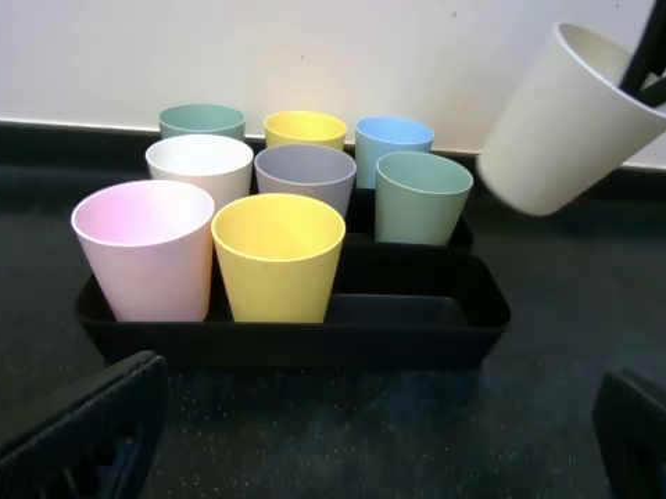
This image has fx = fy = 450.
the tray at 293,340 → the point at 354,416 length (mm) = 59
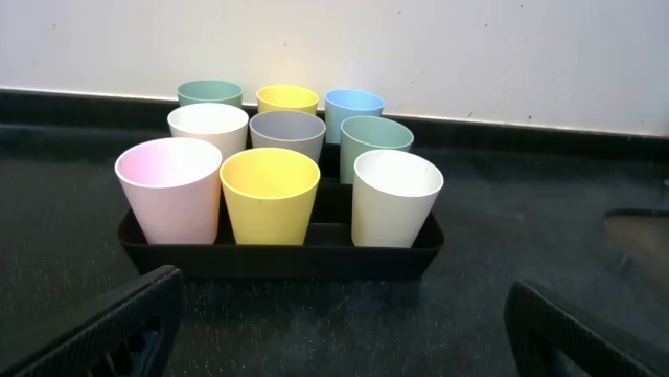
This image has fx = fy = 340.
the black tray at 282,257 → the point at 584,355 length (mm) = 228
